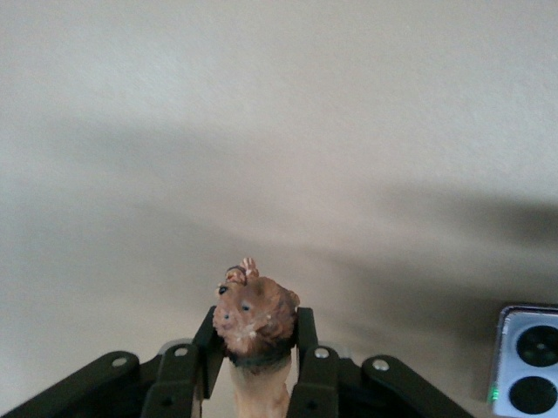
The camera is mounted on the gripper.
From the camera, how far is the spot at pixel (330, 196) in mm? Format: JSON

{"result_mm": 252}

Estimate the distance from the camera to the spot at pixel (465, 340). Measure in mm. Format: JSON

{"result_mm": 258}

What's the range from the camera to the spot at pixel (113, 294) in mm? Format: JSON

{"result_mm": 304}

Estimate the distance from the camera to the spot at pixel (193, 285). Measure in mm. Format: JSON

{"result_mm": 288}

